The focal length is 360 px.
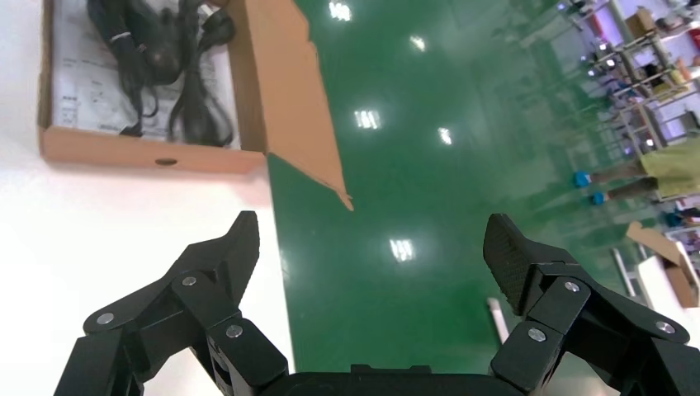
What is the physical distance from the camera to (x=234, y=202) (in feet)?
1.223

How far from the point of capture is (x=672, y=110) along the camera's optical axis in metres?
3.620

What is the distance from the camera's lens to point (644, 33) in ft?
12.437

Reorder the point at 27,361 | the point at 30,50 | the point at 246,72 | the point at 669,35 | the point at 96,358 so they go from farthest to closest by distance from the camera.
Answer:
the point at 669,35
the point at 246,72
the point at 30,50
the point at 27,361
the point at 96,358

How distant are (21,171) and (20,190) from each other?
0.62 inches

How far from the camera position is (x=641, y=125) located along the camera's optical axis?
147.65 inches

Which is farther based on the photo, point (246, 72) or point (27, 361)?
point (246, 72)

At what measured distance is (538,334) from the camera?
0.084 m

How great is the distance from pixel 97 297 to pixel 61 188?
0.308 feet

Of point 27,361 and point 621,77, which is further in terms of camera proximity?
point 621,77

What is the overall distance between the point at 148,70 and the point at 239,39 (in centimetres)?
11.8

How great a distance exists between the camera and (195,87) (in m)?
0.369

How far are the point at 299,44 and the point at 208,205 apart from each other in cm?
30.3

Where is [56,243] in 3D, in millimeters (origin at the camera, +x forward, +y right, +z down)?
(278, -230, 33)

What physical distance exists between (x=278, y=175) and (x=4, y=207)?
246 millimetres

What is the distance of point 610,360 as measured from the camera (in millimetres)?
95

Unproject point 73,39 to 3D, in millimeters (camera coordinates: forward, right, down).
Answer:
(328, -257, -150)

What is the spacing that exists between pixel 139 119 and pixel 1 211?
127 millimetres

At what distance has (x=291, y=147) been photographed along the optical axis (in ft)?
1.540

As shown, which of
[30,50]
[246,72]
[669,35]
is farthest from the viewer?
[669,35]

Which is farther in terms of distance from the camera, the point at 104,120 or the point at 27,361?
the point at 104,120

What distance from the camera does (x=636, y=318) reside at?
0.298 ft

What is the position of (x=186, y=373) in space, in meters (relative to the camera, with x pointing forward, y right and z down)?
(0.301, -0.140, 0.144)
